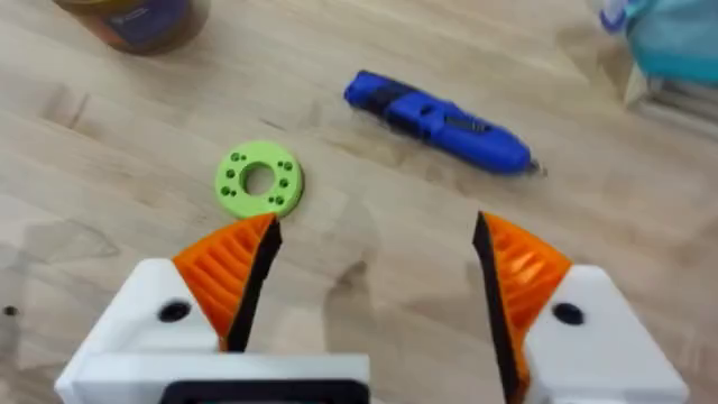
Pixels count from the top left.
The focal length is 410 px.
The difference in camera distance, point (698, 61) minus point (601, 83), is -8 cm.
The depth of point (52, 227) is 44 cm.
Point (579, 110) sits 47 cm from the camera.
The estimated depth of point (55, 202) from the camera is 45 cm.
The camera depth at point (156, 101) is 47 cm.
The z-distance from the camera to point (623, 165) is 45 cm.
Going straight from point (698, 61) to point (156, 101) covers 57 cm.
